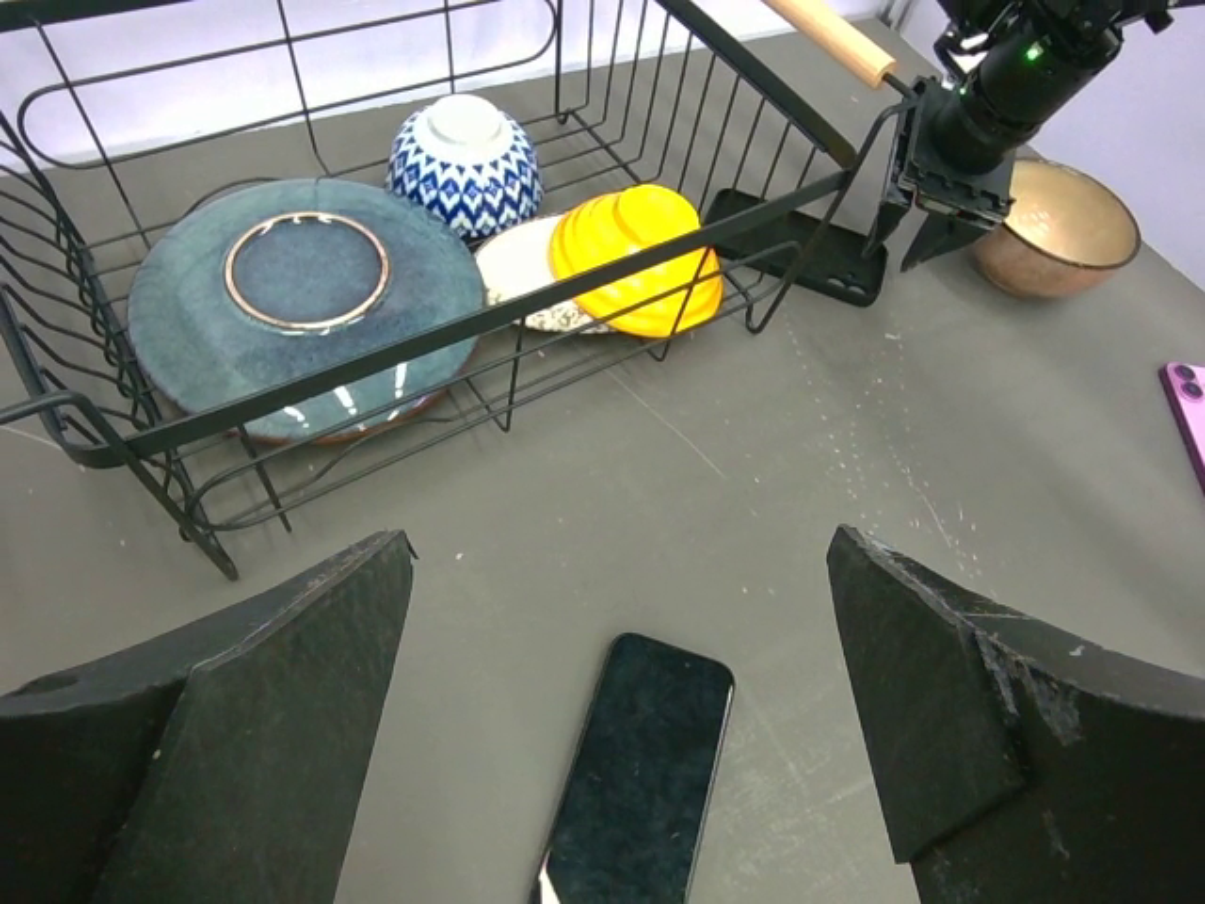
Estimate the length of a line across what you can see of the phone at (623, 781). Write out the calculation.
True size ≈ 6.8 cm
Opposite edges: (573, 765), (704, 807)
Size in pixels = √((704 − 573)² + (807 − 765)²) = 138 px
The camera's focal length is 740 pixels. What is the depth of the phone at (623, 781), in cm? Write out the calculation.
Distance = focal length × true size ÷ size in pixels = 740 × 6.8 ÷ 138 = 36.5 cm
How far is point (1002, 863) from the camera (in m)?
0.082
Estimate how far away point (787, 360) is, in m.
0.539
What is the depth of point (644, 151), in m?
0.645
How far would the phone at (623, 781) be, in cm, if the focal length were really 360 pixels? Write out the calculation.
Distance = focal length × true size ÷ size in pixels = 360 × 6.8 ÷ 138 = 17.7 cm
